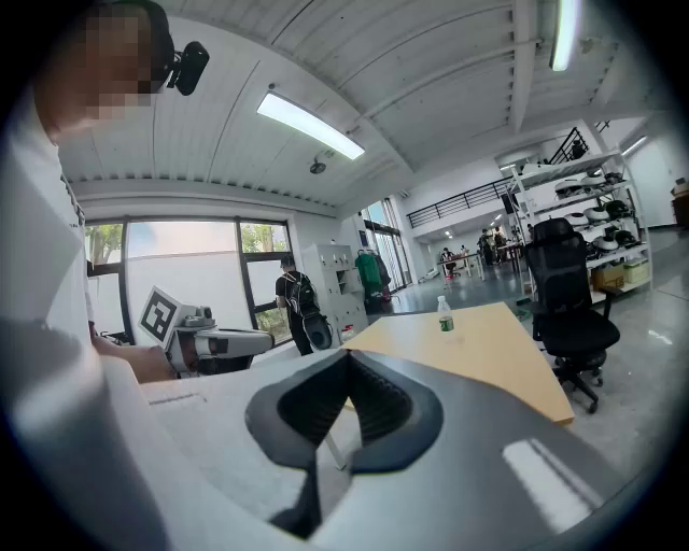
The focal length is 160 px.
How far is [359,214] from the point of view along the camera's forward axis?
430.8 centimetres

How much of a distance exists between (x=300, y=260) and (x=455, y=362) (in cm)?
260.7

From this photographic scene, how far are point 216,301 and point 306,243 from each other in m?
1.71

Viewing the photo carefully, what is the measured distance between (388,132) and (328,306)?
249.5 centimetres

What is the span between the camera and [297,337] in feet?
6.35

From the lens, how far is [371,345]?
88.3 cm

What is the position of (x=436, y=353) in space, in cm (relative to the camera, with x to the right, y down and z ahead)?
(37.3, 34.4, 61.8)

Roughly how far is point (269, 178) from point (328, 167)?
0.87 metres

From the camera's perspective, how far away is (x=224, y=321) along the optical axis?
189.9 cm

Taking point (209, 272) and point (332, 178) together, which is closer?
point (209, 272)

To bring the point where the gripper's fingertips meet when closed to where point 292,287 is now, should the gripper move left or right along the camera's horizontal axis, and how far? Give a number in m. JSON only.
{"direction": "left", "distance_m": 0.685}

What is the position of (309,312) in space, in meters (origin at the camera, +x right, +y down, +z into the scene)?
(-0.492, 0.466, 1.910)

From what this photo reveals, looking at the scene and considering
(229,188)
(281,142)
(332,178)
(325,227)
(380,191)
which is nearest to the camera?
(281,142)

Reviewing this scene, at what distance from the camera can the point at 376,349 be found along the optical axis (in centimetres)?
83.3

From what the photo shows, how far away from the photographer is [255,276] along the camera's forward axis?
7.622 feet

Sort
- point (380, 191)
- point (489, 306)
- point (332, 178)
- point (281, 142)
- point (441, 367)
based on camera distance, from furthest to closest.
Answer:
point (380, 191) > point (332, 178) > point (281, 142) > point (489, 306) > point (441, 367)

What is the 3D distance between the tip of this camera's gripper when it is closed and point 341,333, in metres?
2.44

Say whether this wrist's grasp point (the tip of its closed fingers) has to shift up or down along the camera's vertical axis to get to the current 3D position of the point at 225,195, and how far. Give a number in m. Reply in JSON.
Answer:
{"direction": "up", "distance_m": 1.141}

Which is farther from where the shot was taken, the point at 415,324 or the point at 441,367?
the point at 415,324

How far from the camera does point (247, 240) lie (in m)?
2.33

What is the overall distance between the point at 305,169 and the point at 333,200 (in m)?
1.17

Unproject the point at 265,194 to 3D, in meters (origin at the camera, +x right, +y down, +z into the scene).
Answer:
(-1.343, -1.266, 2.262)

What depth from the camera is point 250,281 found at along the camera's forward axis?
224.5 cm

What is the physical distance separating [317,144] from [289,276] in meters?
1.64

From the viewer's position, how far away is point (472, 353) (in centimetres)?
51.4

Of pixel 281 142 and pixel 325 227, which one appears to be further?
pixel 325 227

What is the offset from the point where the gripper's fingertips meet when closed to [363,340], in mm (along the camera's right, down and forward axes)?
(90, 369, 884)
